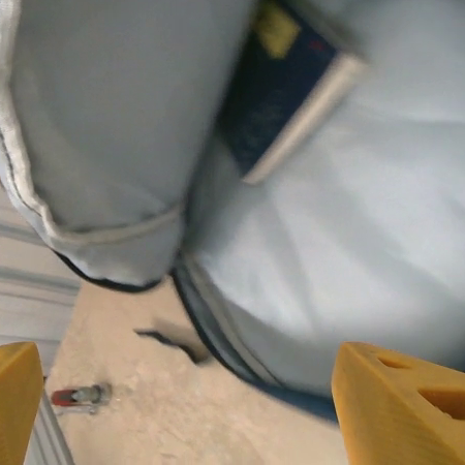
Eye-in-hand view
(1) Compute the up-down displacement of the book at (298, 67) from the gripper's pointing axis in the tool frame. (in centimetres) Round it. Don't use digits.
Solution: Up by five centimetres
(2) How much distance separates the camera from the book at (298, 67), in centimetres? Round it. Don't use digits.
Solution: Twenty-six centimetres
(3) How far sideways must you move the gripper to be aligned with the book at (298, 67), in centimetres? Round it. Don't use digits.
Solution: Right by seven centimetres
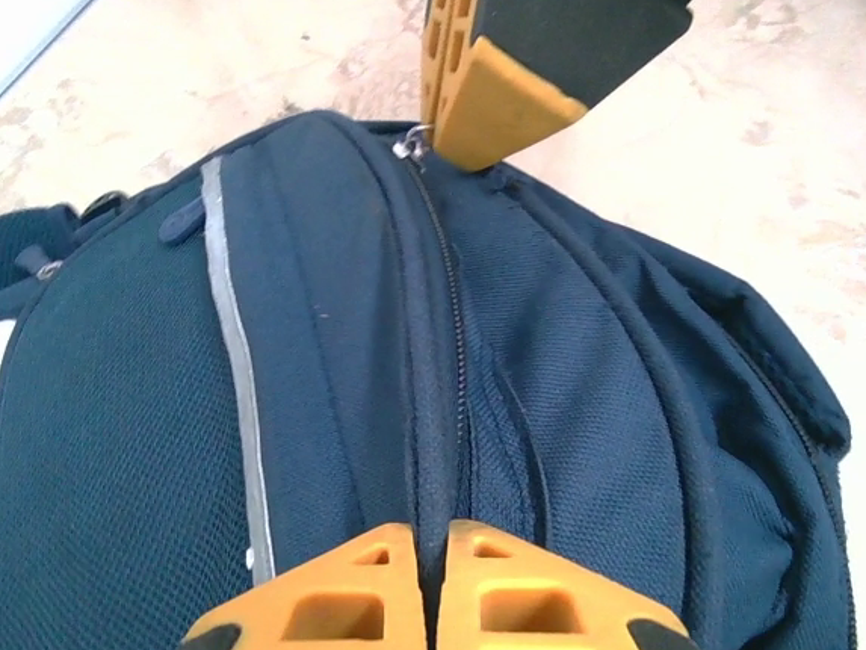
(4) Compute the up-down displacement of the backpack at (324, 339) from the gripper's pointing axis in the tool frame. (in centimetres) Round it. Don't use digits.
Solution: Up by one centimetre
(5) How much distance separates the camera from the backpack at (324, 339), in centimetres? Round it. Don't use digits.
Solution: Fourteen centimetres
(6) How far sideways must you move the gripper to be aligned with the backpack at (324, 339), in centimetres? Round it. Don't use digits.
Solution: Left by three centimetres
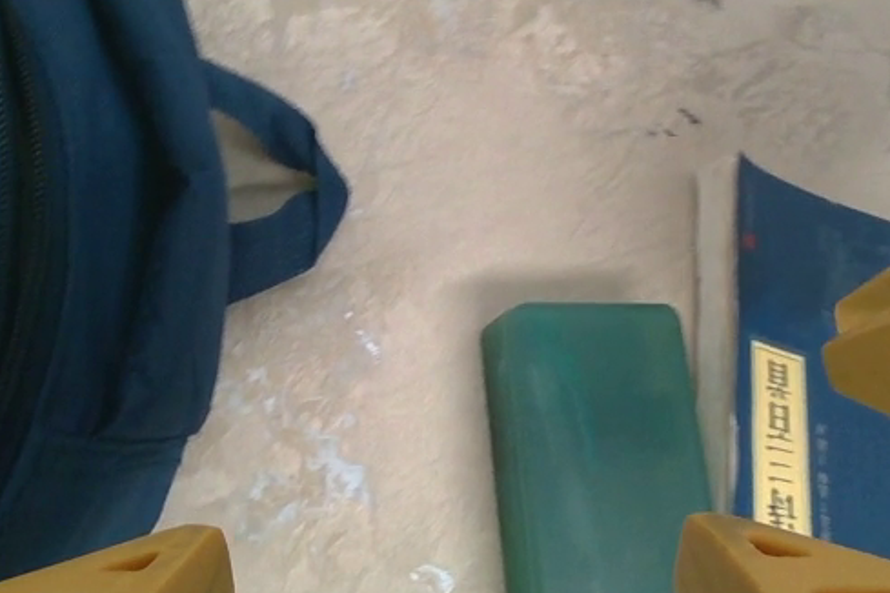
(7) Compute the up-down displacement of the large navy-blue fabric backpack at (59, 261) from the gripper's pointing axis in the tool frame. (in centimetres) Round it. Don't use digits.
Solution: Up by one centimetre
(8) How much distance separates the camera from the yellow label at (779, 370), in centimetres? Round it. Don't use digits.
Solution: Twenty-eight centimetres
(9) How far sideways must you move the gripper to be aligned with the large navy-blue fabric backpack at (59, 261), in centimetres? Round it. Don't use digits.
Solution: Left by nine centimetres
